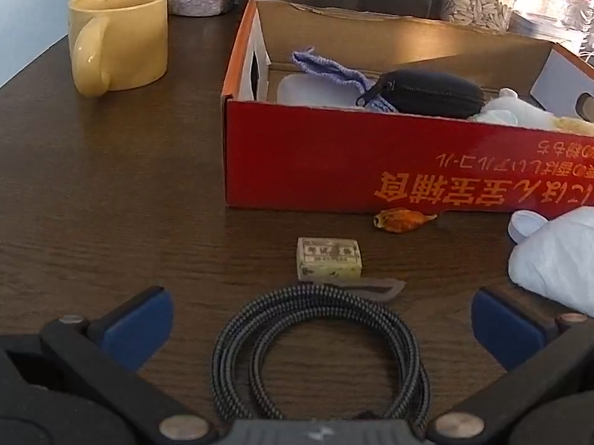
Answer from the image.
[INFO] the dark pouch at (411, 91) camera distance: 11.7 in
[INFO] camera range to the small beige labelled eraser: 9.2 in
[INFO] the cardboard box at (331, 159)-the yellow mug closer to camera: The cardboard box
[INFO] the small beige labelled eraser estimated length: 1.3 in
